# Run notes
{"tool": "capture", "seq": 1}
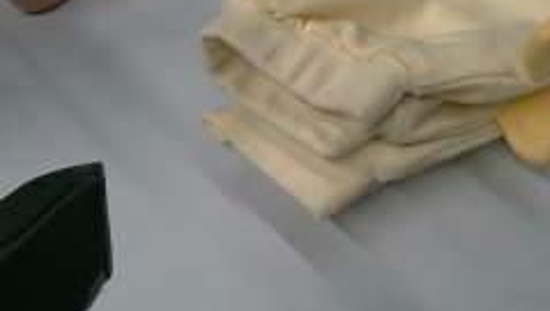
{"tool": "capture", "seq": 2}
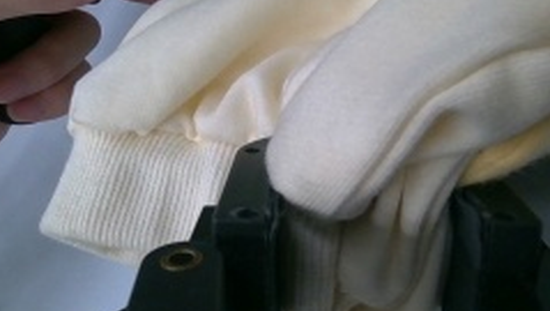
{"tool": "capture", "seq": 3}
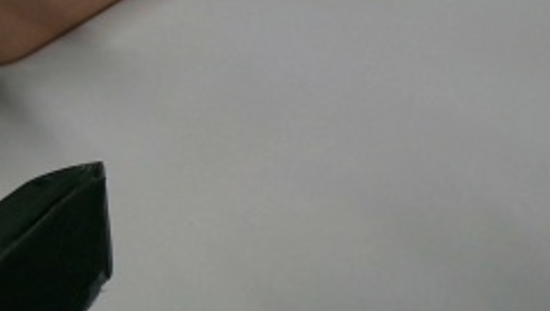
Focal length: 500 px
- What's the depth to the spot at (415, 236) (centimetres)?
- around 19 centimeters
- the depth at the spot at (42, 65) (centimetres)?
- around 39 centimeters
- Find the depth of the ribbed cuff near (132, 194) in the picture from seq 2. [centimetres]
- around 12 centimeters
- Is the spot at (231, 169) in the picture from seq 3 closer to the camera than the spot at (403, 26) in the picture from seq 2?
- no
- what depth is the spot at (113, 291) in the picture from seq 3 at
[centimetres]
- around 22 centimeters
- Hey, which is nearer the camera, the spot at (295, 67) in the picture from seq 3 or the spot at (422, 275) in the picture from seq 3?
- the spot at (422, 275) in the picture from seq 3
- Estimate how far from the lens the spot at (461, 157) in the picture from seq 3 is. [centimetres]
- around 21 centimeters
